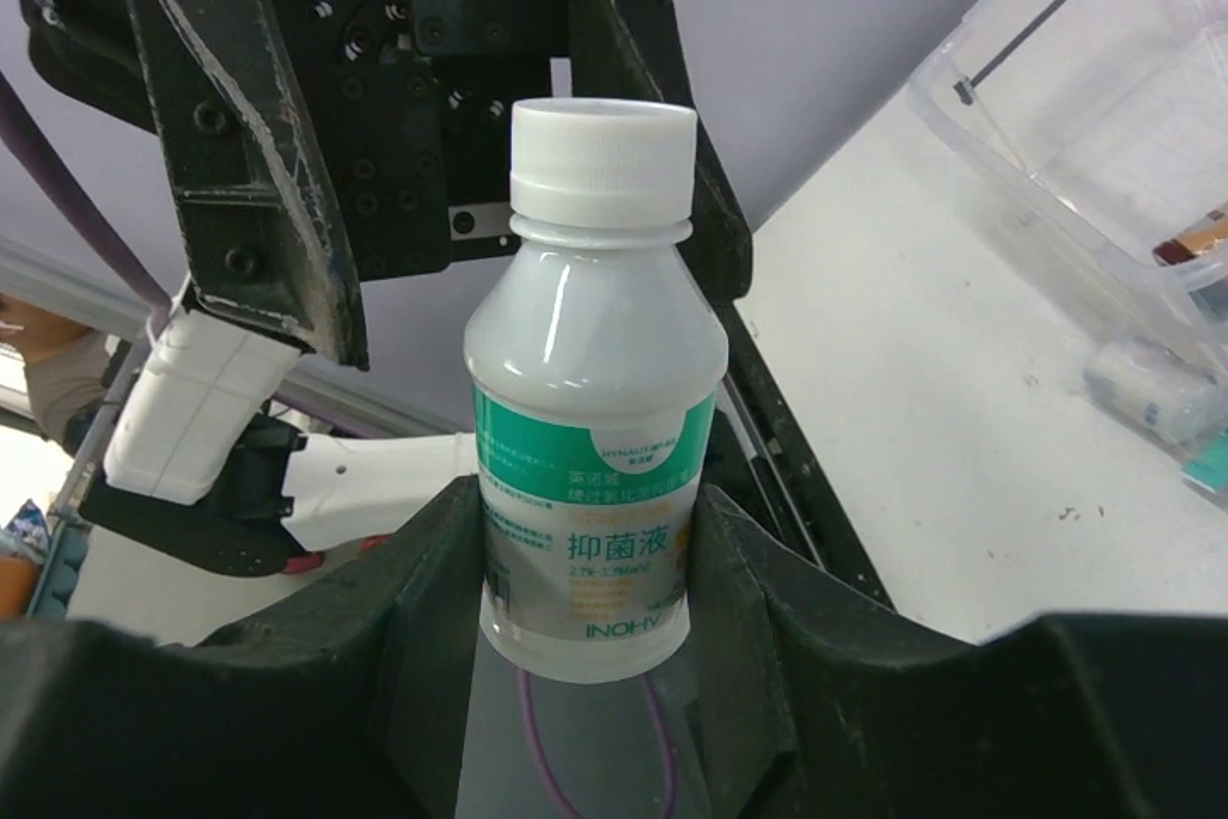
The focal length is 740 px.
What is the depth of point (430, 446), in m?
0.474
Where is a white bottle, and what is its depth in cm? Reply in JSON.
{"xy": [592, 333], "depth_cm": 11.1}
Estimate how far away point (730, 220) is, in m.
0.138
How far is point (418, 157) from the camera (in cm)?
18.0
